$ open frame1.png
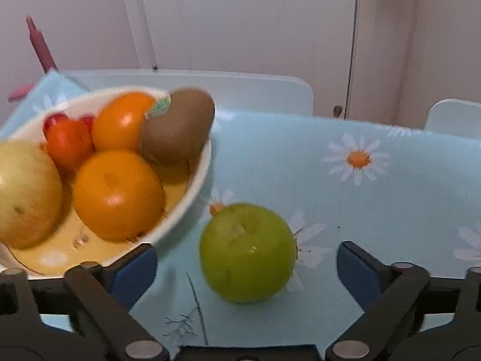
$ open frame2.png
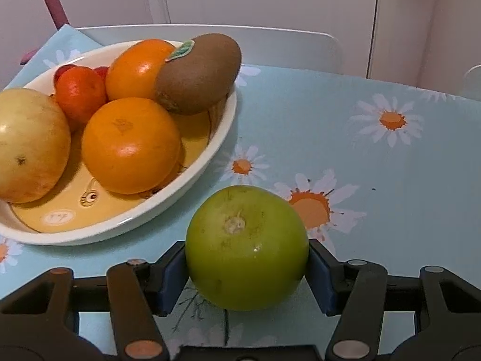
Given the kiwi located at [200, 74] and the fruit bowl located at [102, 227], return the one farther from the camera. The kiwi sits farther back.
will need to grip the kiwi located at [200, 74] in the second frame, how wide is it It's about 1.7 in across.
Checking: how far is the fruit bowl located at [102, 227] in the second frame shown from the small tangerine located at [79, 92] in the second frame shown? Straight line: 4.1 in.
